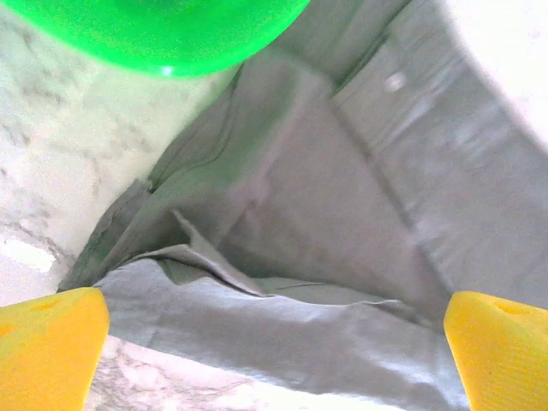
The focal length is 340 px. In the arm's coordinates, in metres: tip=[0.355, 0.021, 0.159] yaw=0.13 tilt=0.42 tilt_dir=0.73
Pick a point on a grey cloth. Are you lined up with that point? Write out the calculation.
Grey cloth: pixel (356, 184)
Going straight down, the gripper lands at: (203, 189)
Offset right in the picture ~ 0.121 m
Offset up in the picture ~ -0.006 m
Picture right, in the arm's axes = (cos(yaw), sin(yaw)) = (cos(0.13), sin(0.13)) = (0.992, 0.130)
Picture up, in the arm's axes = (-sin(yaw), cos(yaw)) = (-0.130, 0.992)
Move = offset right * picture right + offset up * picture up = 0.121 * (0.992, 0.130) + (-0.006) * (-0.130, 0.992) = (0.121, 0.010) m
Target = tip + move = (0.355, 0.021) + (0.121, 0.010) = (0.476, 0.031) m
Distance to move = sqrt(0.121**2 + 0.010**2) = 0.121 m
Lined up (within 0.02 m)? 0.121 >= 0.02, so no
